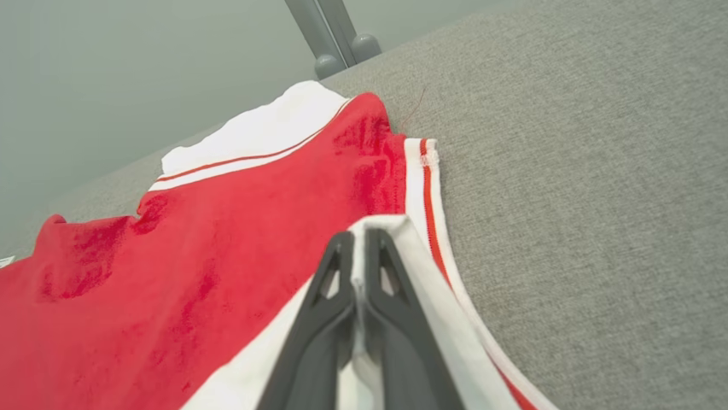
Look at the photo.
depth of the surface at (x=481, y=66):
24.7 cm
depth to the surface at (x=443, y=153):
20.9 cm
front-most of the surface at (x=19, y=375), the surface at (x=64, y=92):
The surface at (x=19, y=375)
